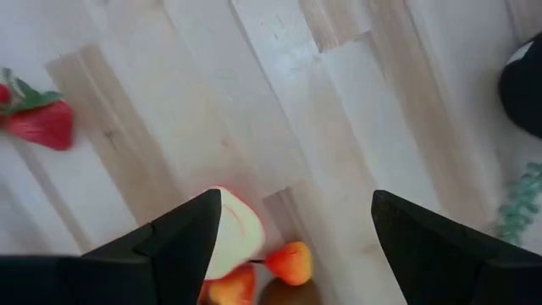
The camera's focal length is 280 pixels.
Operator: Please estimate the fingertips' distance from the small orange fruit. Report lengths in centimeters. Say it as you would aloud.
Robot: eleven centimetres
